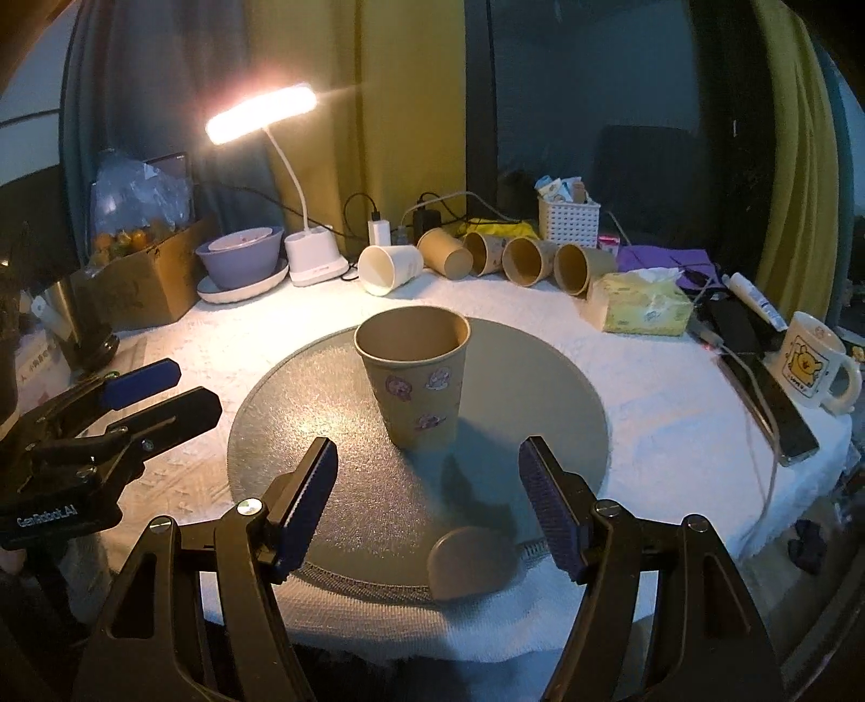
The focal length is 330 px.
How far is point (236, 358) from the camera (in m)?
0.343
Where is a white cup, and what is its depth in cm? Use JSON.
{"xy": [387, 267], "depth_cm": 44.5}
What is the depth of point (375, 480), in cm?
20.9
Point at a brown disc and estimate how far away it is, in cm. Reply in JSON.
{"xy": [470, 561], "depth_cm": 15.0}
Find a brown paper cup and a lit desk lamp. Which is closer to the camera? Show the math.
Brown paper cup: pixel (415, 378), depth ≈ 18.2 cm
Lit desk lamp: pixel (308, 258), depth ≈ 54.0 cm
Comparison: 18.2 < 54.0
Closer to the camera: brown paper cup
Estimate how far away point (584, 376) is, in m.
0.288
